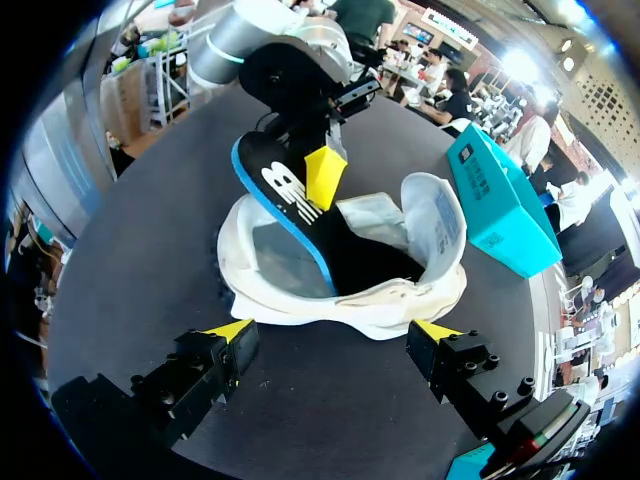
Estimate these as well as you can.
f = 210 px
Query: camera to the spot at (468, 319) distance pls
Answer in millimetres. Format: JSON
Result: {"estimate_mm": 278}
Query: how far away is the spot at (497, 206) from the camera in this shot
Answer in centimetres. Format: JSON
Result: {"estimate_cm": 30.9}
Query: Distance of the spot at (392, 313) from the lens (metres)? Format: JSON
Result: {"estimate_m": 0.176}
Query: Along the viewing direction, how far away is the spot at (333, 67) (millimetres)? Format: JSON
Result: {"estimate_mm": 155}
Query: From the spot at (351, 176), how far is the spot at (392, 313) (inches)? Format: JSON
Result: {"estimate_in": 9.5}
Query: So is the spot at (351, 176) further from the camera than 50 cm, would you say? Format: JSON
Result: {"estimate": false}
